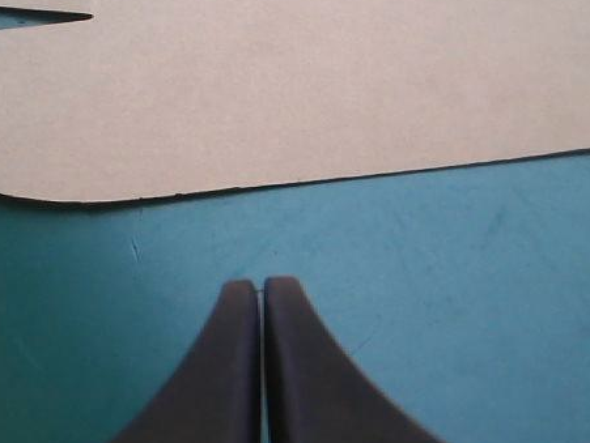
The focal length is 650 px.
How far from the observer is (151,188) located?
24.9cm

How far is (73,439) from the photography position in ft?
0.709

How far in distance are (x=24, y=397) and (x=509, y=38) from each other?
0.786 feet

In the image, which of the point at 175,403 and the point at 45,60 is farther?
the point at 45,60

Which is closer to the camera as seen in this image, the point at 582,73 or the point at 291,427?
the point at 291,427

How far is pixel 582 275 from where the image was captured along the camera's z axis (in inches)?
9.74

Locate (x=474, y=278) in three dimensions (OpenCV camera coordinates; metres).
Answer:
(0.065, 0.020, 0.244)

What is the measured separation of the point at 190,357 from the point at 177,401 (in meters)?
0.011

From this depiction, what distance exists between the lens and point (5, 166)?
0.247 m

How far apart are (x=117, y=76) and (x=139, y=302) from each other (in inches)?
3.86

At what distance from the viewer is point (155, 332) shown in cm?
22.9

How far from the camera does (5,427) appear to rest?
216 mm

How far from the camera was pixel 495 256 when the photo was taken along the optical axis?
0.813ft

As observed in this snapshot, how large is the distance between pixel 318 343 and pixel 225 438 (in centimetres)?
2.5

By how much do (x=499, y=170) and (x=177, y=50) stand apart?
0.142 meters

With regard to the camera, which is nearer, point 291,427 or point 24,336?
point 291,427

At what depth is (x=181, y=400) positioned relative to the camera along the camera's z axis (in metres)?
0.080

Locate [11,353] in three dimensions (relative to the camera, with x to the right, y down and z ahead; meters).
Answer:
(-0.098, 0.045, 0.224)

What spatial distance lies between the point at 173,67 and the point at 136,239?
0.257ft

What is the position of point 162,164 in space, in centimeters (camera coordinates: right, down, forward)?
(-5.2, -2.3, 25.3)

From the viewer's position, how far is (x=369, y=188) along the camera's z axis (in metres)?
0.255
